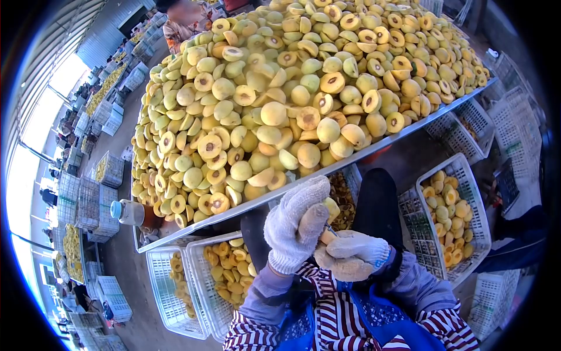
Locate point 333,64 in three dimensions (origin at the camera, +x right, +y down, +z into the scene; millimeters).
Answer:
(155, -316, 438)

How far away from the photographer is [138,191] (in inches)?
26.20

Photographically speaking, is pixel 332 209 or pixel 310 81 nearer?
pixel 332 209

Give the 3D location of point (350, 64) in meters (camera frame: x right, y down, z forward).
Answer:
(0.202, -0.312, 0.422)

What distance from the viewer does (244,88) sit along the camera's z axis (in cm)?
49.9

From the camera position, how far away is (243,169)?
1.704 ft

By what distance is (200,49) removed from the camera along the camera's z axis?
438 mm

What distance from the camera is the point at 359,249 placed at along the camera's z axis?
0.217m

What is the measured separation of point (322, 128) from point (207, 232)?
2.587ft

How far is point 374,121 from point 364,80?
124 millimetres

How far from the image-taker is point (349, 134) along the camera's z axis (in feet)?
1.382

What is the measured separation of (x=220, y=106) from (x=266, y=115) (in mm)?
146

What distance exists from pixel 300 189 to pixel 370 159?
2.596ft

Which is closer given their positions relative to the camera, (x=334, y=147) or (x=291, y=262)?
(x=291, y=262)

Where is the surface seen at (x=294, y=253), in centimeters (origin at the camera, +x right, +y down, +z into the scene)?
(2.0, 10.7, 22.3)

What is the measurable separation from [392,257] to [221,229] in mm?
966

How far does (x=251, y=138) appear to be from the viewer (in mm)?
558

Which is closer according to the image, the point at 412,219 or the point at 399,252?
the point at 399,252

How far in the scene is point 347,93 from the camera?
45.6 cm

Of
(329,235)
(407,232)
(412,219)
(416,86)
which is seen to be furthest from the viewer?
(407,232)

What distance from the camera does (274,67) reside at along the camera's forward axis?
521mm

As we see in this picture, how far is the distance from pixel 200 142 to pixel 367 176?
50.1 cm

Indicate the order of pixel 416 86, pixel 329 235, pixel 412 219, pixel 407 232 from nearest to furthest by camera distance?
pixel 329 235
pixel 416 86
pixel 412 219
pixel 407 232
